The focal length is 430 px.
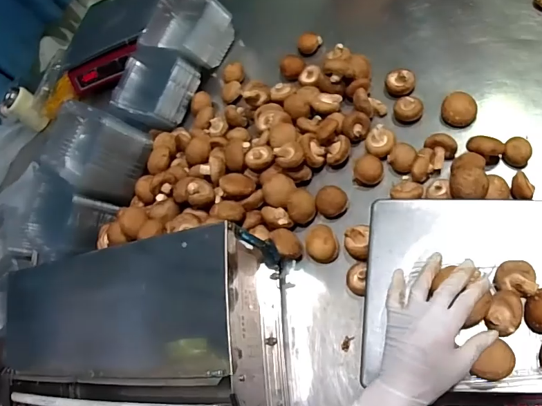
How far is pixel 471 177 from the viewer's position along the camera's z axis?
493mm

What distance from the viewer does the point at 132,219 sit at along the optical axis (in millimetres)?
654

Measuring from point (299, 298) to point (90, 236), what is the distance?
0.390m

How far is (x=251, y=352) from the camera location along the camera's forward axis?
48.3 cm

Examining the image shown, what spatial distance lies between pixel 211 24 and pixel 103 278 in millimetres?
502

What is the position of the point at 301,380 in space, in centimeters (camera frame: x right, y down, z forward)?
(3.4, 24.5, 55.7)

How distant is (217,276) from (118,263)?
159mm

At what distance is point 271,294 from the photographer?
57.5 cm

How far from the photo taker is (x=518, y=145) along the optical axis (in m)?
0.518

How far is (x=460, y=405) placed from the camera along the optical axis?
39.6cm

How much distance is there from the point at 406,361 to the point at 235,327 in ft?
0.659

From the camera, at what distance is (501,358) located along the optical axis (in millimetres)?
341

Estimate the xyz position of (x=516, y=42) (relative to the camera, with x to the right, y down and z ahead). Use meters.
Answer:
(0.401, -0.299, 0.615)

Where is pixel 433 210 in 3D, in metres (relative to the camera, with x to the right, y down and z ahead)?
(0.188, 0.007, 0.469)

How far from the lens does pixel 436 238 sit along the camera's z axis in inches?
17.99

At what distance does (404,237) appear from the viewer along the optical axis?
0.468 m
